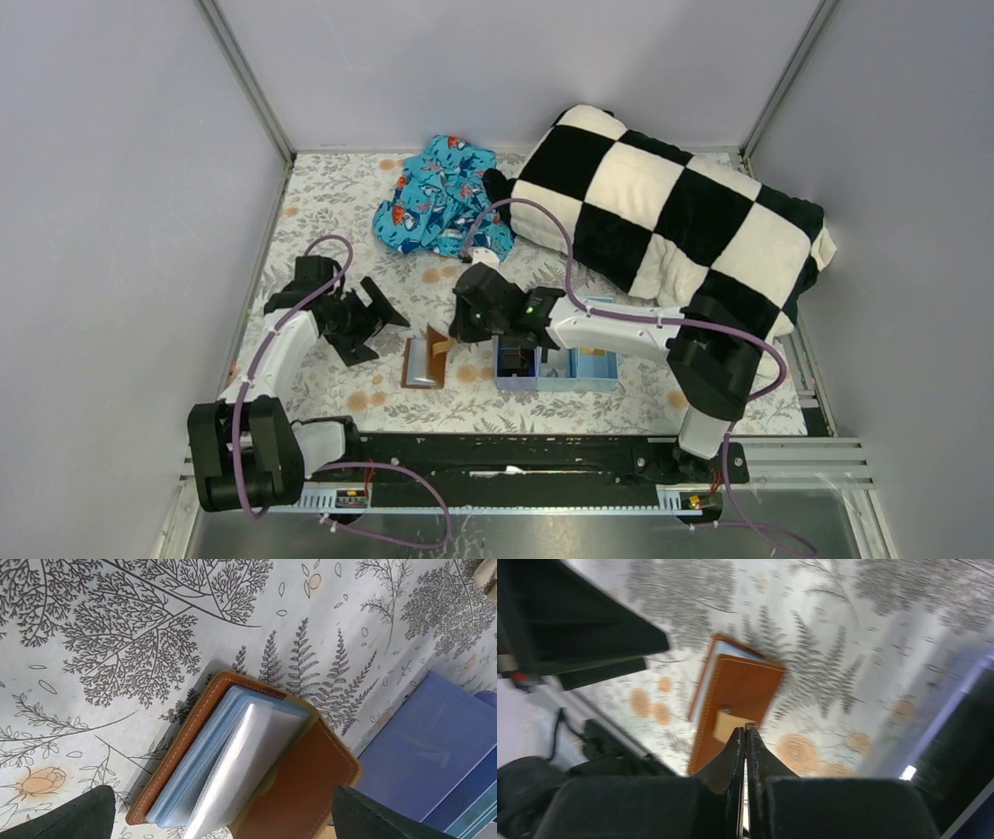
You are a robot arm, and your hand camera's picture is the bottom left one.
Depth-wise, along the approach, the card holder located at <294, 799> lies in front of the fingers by 3.4 centimeters.
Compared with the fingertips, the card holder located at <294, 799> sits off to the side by 3.9 centimeters right.
